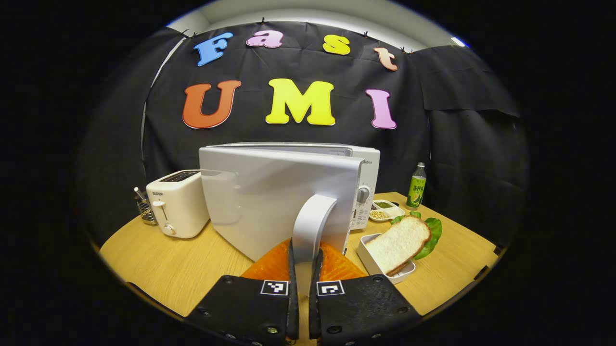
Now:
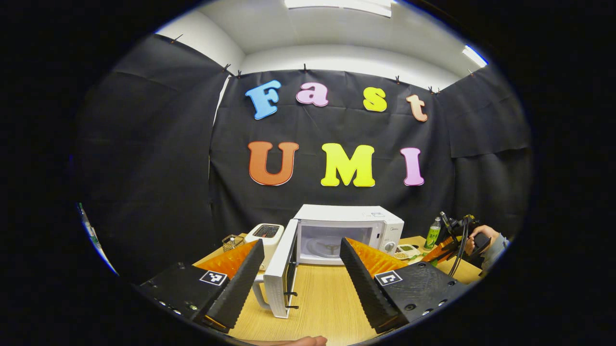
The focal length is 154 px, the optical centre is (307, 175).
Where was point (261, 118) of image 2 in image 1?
[204, 64]
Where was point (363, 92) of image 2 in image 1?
[324, 37]
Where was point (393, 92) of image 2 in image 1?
[359, 42]
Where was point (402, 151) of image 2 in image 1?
[368, 91]
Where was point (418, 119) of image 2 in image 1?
[387, 67]
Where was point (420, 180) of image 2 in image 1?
[392, 124]
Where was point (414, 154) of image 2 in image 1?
[382, 96]
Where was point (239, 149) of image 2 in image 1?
[177, 97]
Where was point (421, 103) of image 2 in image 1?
[391, 55]
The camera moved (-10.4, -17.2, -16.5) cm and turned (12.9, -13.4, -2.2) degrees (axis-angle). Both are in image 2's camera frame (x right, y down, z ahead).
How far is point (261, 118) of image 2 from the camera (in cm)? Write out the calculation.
In image 1: (204, 64)
Lens distortion: too large to triangulate
Estimated depth ~ 90.8 cm
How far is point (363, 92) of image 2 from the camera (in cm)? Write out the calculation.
In image 1: (324, 37)
Lens distortion: too large to triangulate
Estimated depth ~ 90.4 cm
